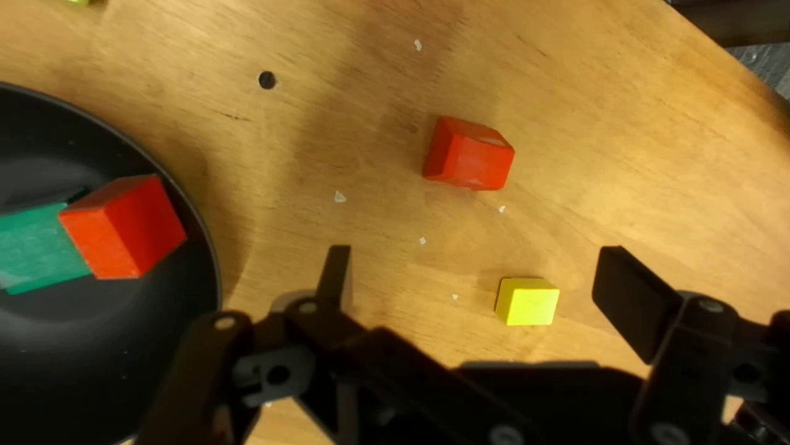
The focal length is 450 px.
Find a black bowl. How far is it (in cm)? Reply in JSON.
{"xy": [81, 358], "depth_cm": 24.5}
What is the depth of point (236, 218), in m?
0.260
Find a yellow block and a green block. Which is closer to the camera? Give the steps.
Yellow block: at (528, 302), depth ≈ 31.1 cm
Green block: at (39, 250), depth ≈ 21.0 cm
Depths: 21.0 < 31.1
Answer: green block
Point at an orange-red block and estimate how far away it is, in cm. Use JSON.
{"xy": [124, 229], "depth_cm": 20.5}
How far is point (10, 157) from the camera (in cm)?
21.7
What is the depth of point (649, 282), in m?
0.132
